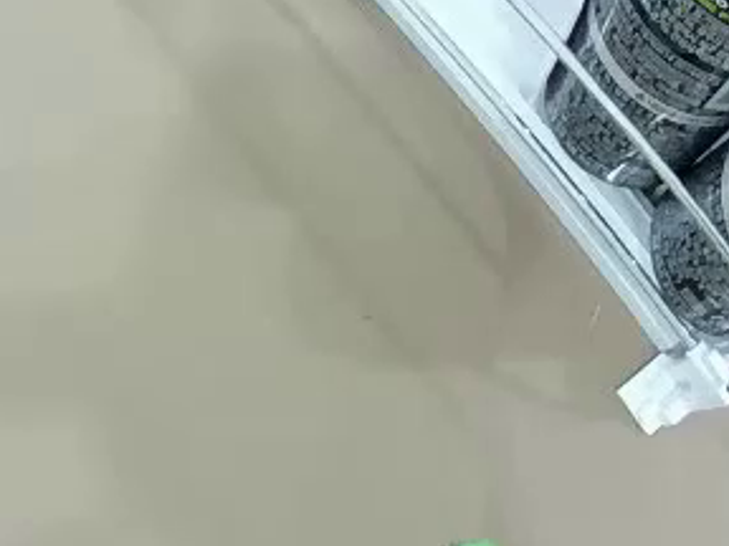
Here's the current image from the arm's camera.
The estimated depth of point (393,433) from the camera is 10 inches.
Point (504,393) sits 11 inches from the camera.
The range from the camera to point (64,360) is 10 inches.
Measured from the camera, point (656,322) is 10 inches away.
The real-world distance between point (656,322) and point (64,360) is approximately 7 inches.
